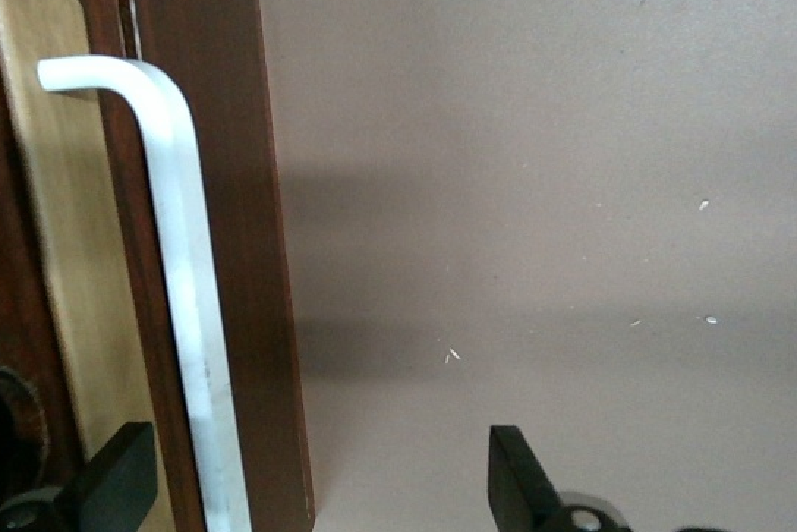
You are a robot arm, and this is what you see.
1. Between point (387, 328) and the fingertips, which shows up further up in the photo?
Point (387, 328).
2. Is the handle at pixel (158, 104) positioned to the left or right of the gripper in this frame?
Left.
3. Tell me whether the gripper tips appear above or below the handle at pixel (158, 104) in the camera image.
Below.
